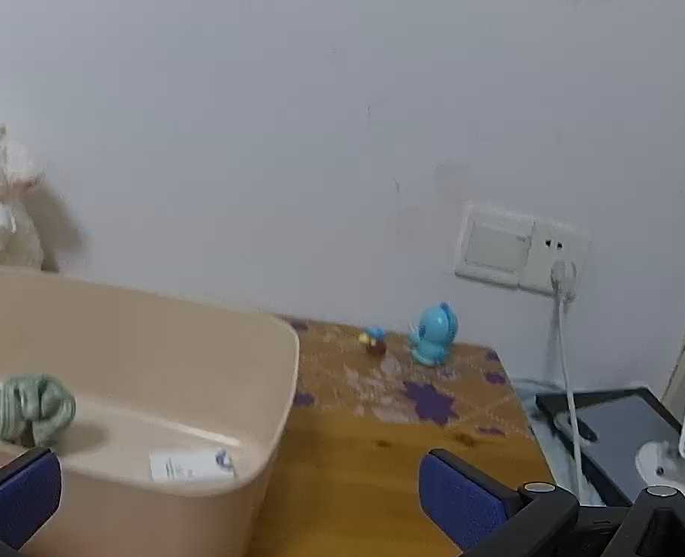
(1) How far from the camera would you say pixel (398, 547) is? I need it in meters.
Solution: 0.37
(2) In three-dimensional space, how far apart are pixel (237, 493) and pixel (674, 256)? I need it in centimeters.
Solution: 70
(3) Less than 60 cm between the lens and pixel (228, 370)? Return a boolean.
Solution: True
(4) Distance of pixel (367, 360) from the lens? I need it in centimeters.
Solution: 63
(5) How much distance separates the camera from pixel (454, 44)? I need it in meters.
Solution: 0.59
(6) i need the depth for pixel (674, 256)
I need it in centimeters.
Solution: 69
